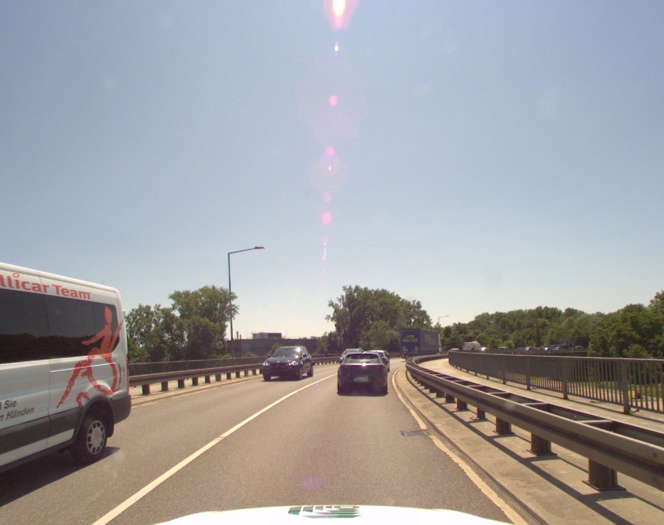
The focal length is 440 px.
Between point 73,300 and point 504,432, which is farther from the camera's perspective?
point 504,432

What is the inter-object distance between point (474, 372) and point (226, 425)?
14.5 meters

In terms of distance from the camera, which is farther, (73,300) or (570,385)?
(570,385)

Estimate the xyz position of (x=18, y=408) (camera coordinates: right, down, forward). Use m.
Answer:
(-3.24, 1.48, 4.24)

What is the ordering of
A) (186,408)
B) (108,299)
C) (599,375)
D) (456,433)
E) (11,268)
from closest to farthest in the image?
1. (11,268)
2. (108,299)
3. (456,433)
4. (599,375)
5. (186,408)

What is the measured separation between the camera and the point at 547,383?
36.8ft

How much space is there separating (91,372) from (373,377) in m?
9.56

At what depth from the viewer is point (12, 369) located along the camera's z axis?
13.9 ft

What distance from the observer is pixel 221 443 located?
6591 millimetres

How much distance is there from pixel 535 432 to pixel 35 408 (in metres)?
5.48

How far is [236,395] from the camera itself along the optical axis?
14.1m

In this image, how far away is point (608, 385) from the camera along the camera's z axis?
8.55m

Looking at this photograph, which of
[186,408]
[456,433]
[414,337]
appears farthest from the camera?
[414,337]

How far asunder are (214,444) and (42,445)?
2.63 m

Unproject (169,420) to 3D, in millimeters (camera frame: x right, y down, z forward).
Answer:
(-3523, 3354, 8982)

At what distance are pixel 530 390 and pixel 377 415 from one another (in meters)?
5.72

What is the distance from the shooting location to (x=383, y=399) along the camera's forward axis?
1288 centimetres

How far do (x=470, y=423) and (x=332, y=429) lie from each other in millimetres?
2513

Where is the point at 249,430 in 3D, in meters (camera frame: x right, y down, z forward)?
(-1.52, 3.06, 7.68)

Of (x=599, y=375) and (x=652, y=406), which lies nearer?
(x=652, y=406)

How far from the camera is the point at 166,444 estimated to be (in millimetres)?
6431

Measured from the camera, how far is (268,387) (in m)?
17.5

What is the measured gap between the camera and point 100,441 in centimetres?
580
